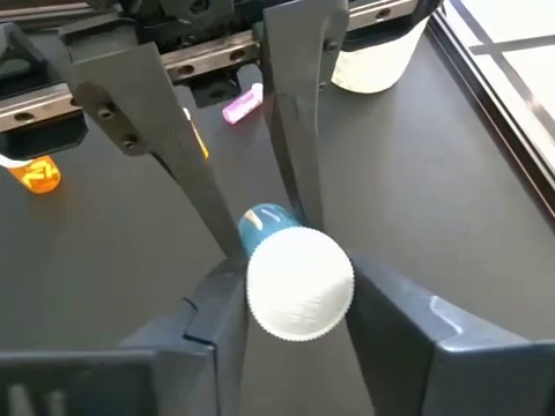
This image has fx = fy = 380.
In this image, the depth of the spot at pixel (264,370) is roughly thirty-six centimetres.
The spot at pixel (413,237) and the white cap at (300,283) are thirty-eight centimetres apart.
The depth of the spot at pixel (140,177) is forty-five centimetres.
